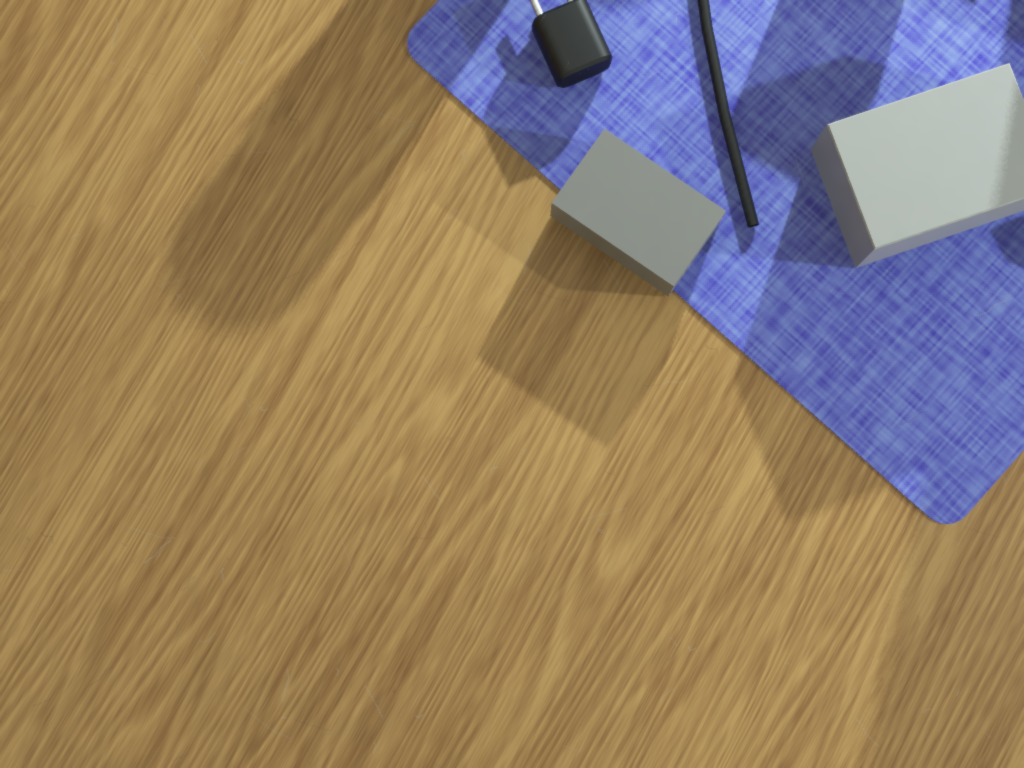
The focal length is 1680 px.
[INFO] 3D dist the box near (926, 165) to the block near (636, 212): 6.0 inches.
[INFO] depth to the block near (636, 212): 35.2 inches.
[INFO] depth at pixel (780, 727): 35.0 inches.
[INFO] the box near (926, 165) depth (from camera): 34.5 inches.
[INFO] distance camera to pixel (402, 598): 35.4 inches.
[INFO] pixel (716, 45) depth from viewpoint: 36.7 inches.
